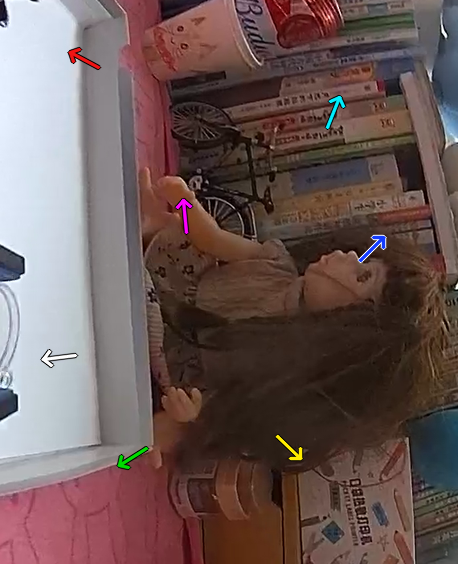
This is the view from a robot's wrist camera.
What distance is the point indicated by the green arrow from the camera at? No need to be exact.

369 mm

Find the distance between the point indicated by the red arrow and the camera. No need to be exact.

374 mm

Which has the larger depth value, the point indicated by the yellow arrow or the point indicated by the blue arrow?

the point indicated by the blue arrow

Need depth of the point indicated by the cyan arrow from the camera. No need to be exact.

566 mm

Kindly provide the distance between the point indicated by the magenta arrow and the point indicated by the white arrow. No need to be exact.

178 mm

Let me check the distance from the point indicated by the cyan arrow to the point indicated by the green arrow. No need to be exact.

402 mm

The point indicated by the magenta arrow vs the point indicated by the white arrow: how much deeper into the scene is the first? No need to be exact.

133 mm

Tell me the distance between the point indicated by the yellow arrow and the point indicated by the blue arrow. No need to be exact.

193 mm

